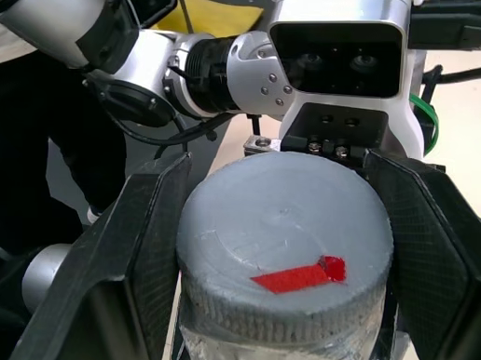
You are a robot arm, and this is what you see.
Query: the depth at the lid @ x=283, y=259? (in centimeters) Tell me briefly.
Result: From the viewpoint of this photo, the lid @ x=283, y=259 is 7.1cm away.
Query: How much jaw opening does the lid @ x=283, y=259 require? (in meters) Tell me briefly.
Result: In reality, the lid @ x=283, y=259 is 0.044m wide.
